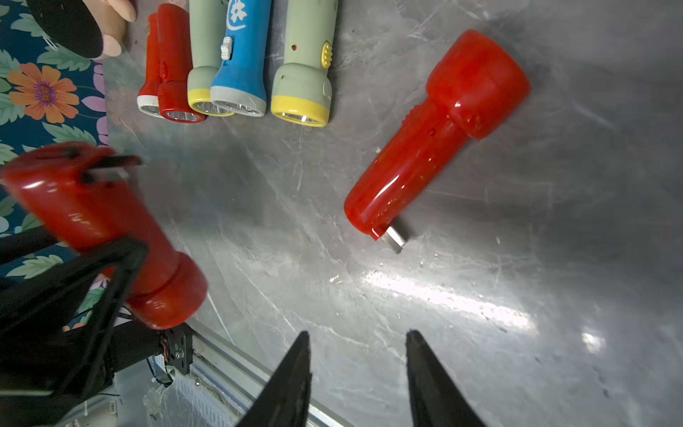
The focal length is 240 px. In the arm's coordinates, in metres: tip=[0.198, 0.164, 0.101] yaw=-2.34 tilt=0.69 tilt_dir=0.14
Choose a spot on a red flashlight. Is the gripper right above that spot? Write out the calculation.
Red flashlight: pixel (81, 214)
Where the gripper would land: (425, 276)
Offset right in the image ≈ -0.134 m
Offset up in the image ≈ 0.044 m
Image right, in the arm's axes = (cos(yaw), sin(yaw)) = (cos(-2.34), sin(-2.34)) = (-0.696, -0.718)
Image up, in the arm's axes = (-sin(yaw), cos(yaw)) = (0.718, -0.696)
Move = offset right × image right + offset up × image up = -0.134 × (-0.696, -0.718) + 0.044 × (0.718, -0.696) = (0.125, 0.066) m
New position = tip + move = (0.198, 0.164) + (0.125, 0.066) = (0.323, 0.230) m
Distance to move = √(0.125² + 0.066²) = 0.141 m
Lined up (within 0.02 m)? 0.141 ≥ 0.02, so no
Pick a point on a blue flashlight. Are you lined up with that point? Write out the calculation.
Blue flashlight: pixel (238, 89)
Where the gripper would land: (425, 276)
Offset right in the image ≈ -0.159 m
Offset up in the image ≈ 0.141 m
Image right, in the arm's axes = (cos(yaw), sin(yaw)) = (cos(-2.34), sin(-2.34)) = (-0.696, -0.718)
Image up, in the arm's axes = (-sin(yaw), cos(yaw)) = (0.718, -0.696)
Move = offset right × image right + offset up × image up = -0.159 × (-0.696, -0.718) + 0.141 × (0.718, -0.696) = (0.212, 0.016) m
New position = tip + move = (0.198, 0.164) + (0.212, 0.016) = (0.410, 0.180) m
Distance to move = √(0.212² + 0.016²) = 0.213 m
Lined up (within 0.02 m)? 0.213 ≥ 0.02, so no
